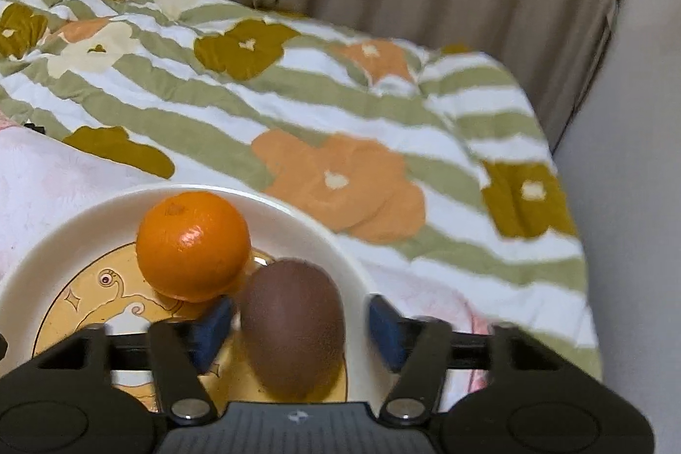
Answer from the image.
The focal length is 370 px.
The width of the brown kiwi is 4.1 centimetres.
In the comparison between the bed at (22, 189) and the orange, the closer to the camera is the orange.
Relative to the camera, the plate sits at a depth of 16.5 centimetres.
